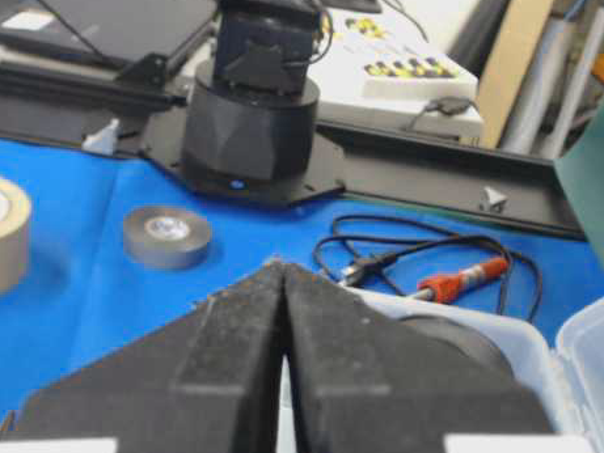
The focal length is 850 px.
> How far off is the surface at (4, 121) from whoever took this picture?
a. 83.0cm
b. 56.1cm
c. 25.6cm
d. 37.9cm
a
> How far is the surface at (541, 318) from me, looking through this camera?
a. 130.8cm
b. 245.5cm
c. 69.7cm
c
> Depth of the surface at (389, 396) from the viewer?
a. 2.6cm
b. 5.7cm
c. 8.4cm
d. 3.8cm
c
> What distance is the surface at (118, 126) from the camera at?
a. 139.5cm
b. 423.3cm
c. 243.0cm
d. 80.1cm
d
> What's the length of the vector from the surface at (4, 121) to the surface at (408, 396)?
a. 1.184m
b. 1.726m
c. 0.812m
c
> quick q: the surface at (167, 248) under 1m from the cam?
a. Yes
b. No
a
